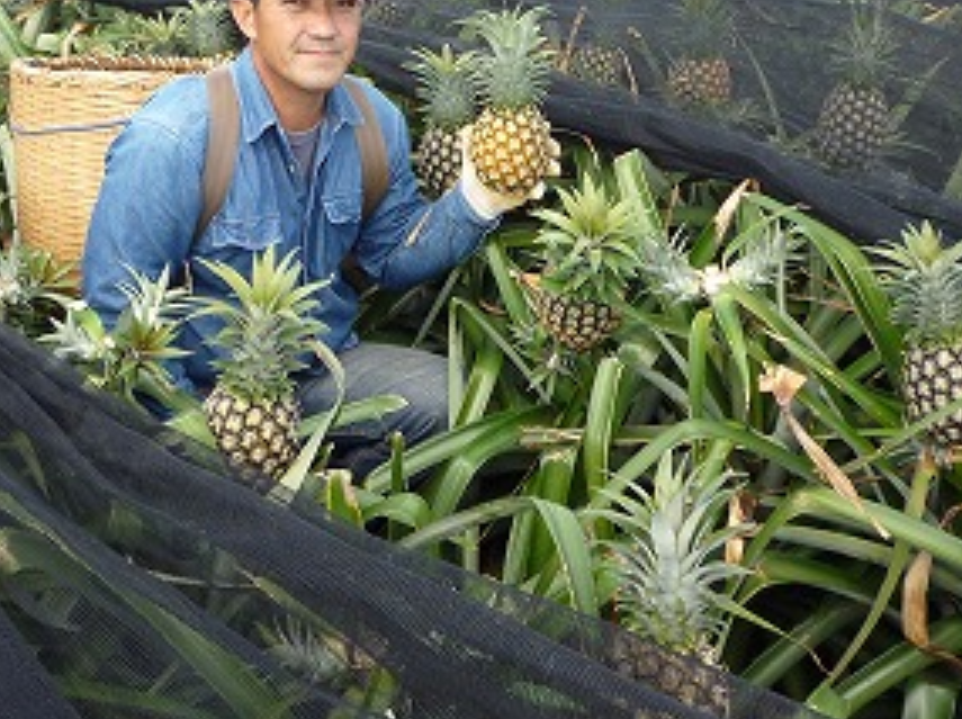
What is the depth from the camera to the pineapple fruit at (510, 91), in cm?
240.8
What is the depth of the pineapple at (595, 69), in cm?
284.3
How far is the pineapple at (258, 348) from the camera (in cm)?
195.3
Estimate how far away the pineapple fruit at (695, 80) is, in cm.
266.8
